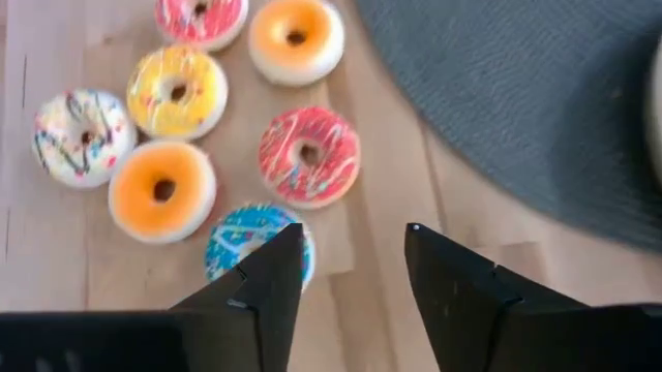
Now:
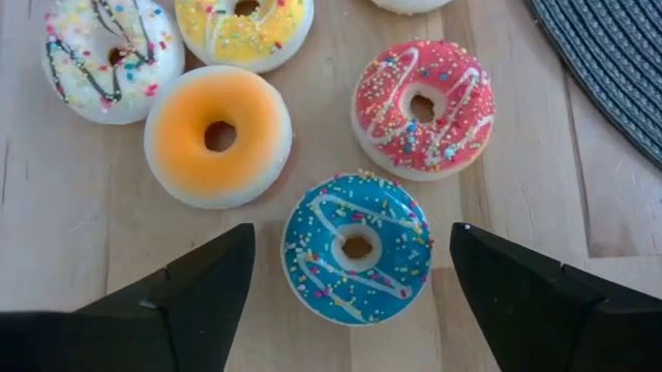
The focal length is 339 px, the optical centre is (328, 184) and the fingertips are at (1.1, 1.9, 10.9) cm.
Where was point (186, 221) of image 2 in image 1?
[143, 255]
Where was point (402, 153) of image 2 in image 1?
[289, 190]
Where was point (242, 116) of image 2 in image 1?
[179, 174]
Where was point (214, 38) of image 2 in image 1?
[154, 121]
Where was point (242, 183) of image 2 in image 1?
[182, 222]
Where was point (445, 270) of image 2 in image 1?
[342, 274]
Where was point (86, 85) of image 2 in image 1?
[64, 162]
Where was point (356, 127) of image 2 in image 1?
[259, 174]
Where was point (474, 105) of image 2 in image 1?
[339, 151]
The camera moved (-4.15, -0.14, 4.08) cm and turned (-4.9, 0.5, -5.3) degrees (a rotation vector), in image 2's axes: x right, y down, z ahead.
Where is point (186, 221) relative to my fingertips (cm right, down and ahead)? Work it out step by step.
In image 1: (143, 255)
Lens distortion: small
Without the rotation = (143, 255) rotated by (4.9, -0.5, 5.3) degrees = (137, 208)
Disparity in x = 137 - 186 = -49 px
Pixels from centre = 137 - 328 = -191 px
Depth = (focal length * move right - pixels from centre * move ahead) / disparity = (339 * (-4.15) - (-191) * 4.08) / (-49) = (-1406.85 - (-779.28)) / (-49) = -627.57 / (-49) = 12.8 cm
Right of the camera = (x - centre x) * depth / focal length = (186 - 328) * 12.8 / 339 = -5.4 cm
Down from the camera = (y - centre y) * depth / focal length = (221 - 184) * 12.8 / 339 = 1.4 cm
Offset = (right, down, depth) - fingertips = (-5.4, 1.4, 12.8) - (1.1, 1.9, 10.9) = (-6.5, -0.5, 1.9) cm
Between the fingers? no
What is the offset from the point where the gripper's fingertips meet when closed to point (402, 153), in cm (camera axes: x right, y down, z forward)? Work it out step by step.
In image 1: (289, 190)
Lens distortion: small
Without the rotation = (289, 190) rotated by (4.9, -0.5, 5.3) degrees = (287, 157)
Disparity in x = 287 - 402 = -115 px
Pixels from centre = 287 - 328 = -41 px
Depth = (focal length * move right - pixels from centre * move ahead) / disparity = (339 * (-4.15) - (-41) * 4.08) / (-115) = (-1406.85 - (-167.28)) / (-115) = -1239.57 / (-115) = 10.8 cm
Right of the camera = (x - centre x) * depth / focal length = (402 - 328) * 10.8 / 339 = 2.4 cm
Down from the camera = (y - centre y) * depth / focal length = (153 - 184) * 10.8 / 339 = -1.0 cm
Offset = (right, down, depth) - fingertips = (2.4, -1.0, 10.8) - (1.1, 1.9, 10.9) = (1.3, -2.9, -0.1) cm
Between the fingers? no
